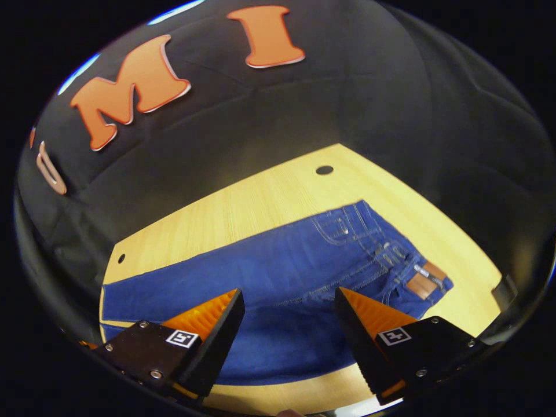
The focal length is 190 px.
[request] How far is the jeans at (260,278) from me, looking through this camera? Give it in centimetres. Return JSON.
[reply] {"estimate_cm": 32}
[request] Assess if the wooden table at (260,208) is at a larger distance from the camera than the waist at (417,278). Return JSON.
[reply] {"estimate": true}
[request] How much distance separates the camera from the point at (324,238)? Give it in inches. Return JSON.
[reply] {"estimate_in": 14}
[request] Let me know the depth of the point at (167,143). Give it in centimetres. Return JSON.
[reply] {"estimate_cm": 45}
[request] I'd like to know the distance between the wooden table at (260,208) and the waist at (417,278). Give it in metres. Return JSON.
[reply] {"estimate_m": 0.41}
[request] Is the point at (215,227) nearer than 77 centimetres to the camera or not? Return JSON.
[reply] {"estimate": true}
